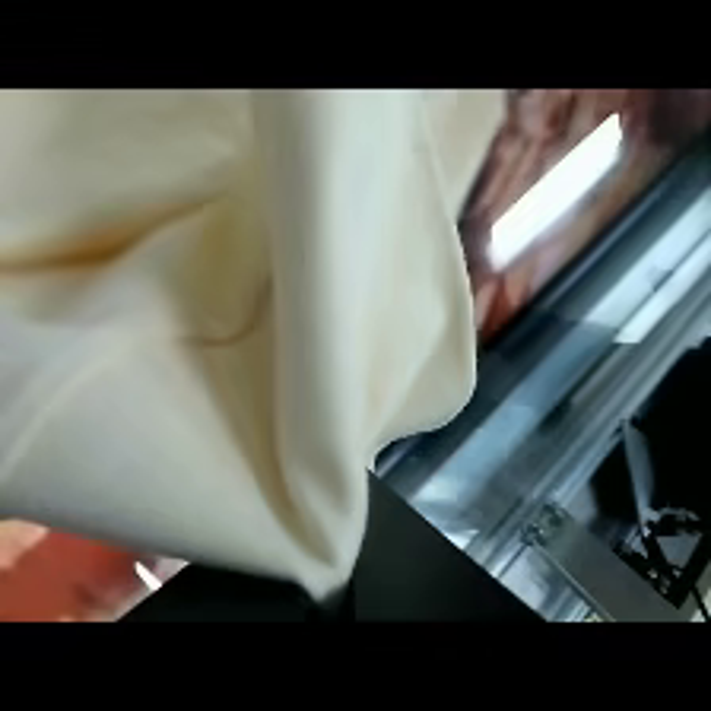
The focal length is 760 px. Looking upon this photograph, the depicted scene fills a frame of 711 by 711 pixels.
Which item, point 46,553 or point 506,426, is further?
point 506,426

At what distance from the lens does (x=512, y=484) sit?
520 millimetres

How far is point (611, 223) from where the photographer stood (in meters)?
0.525

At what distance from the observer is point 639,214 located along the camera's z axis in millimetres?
549

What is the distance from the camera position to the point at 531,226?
45.8cm

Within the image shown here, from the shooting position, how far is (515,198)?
1.438ft

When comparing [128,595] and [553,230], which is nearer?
[128,595]

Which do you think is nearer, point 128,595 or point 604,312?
point 128,595

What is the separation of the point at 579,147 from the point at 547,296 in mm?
96

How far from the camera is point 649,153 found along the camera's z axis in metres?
0.528

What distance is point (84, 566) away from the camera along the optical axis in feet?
1.048

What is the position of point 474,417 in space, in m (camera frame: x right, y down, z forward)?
(0.089, 0.031, 0.477)

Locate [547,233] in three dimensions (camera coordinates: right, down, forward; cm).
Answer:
(13.4, -8.4, 47.4)

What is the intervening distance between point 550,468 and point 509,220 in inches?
7.67

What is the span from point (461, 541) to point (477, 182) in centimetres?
22.9

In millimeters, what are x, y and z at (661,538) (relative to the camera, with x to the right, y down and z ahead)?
(275, 142, 634)

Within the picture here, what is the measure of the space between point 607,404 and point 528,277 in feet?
0.491

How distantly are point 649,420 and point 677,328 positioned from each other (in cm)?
8.1

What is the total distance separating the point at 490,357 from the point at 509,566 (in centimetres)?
14.5

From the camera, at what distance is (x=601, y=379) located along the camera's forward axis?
56.1cm

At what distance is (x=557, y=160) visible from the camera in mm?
455
